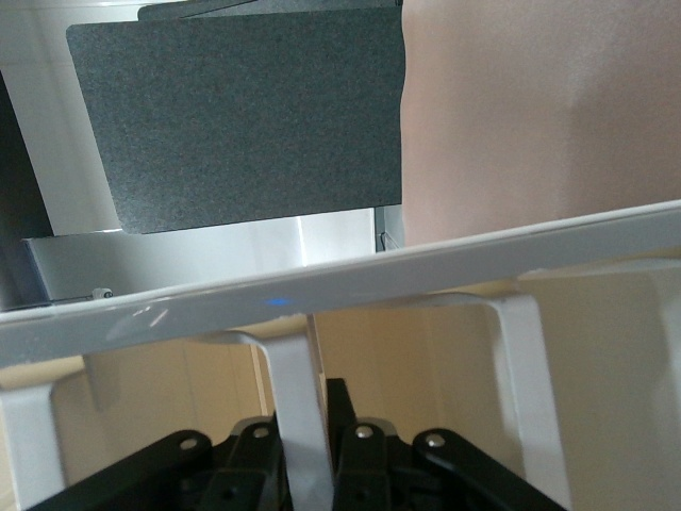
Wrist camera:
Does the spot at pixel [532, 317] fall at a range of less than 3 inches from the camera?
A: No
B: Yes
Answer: A
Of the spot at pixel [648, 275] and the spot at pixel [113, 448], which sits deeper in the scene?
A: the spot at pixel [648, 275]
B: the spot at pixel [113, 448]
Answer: A
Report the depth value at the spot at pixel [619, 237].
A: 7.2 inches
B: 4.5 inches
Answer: B
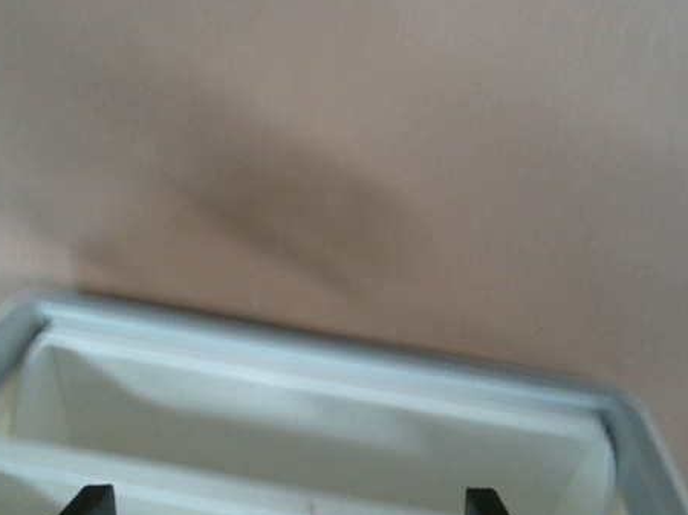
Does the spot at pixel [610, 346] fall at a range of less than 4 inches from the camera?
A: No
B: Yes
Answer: A
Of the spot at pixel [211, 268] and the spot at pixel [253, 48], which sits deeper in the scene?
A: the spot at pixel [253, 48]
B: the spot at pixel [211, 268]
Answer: B
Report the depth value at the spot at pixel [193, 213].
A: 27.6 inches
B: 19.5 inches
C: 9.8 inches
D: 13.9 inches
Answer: C
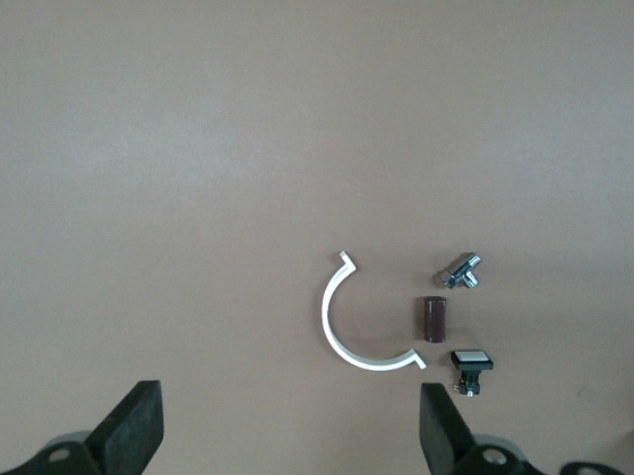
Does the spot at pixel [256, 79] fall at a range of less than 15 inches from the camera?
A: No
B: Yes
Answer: A
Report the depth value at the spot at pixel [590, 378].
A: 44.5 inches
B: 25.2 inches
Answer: B
